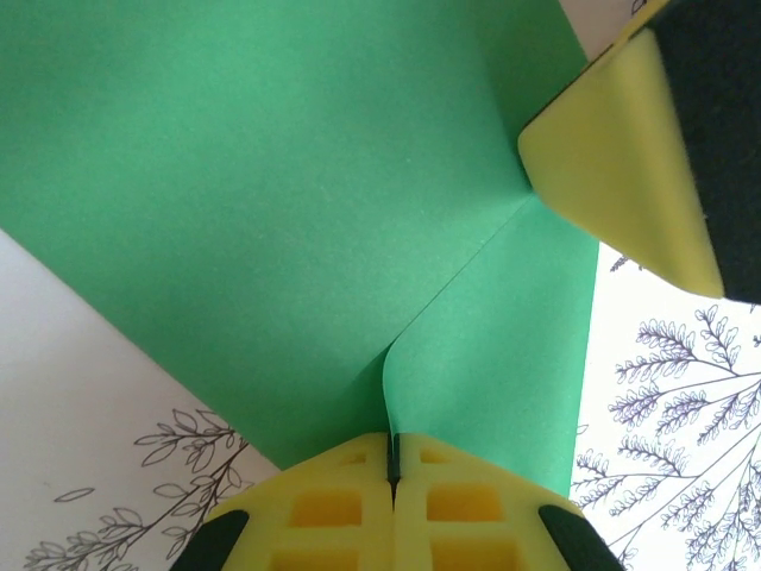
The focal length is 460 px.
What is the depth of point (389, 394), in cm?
9.1
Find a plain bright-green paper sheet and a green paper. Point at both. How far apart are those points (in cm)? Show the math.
Plain bright-green paper sheet: at (281, 189), depth ~ 7.9 cm
Green paper: at (484, 374), depth ~ 9.6 cm
Difference across the image ~ 5.2 cm
Depth difference = 9.6 - 7.9 = 1.7 cm
Distance = sqrt(difference across the image**2 + depth difference**2) = sqrt(5.2**2 + 1.7**2) = 5.5 cm
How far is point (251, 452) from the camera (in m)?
0.086
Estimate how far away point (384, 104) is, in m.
0.081
